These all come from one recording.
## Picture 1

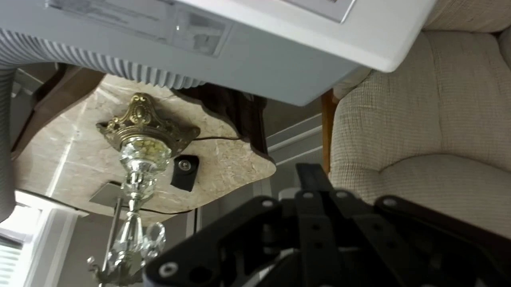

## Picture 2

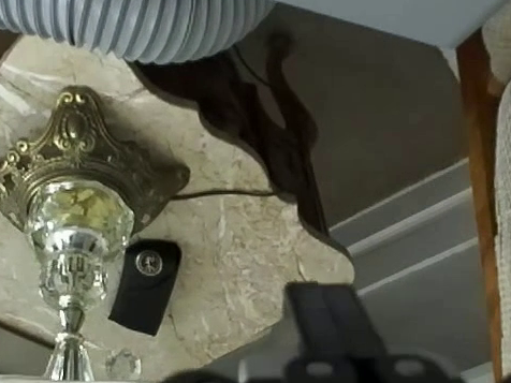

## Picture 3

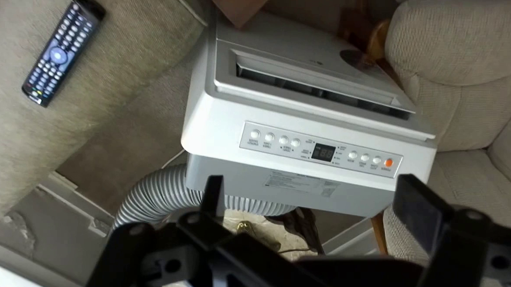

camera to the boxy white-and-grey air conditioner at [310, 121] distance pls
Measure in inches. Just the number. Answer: 21.2
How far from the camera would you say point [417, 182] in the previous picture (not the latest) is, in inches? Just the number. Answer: 70.9
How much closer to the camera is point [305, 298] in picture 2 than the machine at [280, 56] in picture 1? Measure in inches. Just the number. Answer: 5.3
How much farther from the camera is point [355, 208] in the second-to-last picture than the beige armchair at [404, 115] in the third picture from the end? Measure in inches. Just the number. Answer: 47.1
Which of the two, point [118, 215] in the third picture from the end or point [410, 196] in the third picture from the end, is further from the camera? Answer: point [118, 215] in the third picture from the end
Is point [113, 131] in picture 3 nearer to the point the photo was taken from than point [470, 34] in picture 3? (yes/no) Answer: No.
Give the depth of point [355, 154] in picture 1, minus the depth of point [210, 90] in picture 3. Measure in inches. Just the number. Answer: 4.0
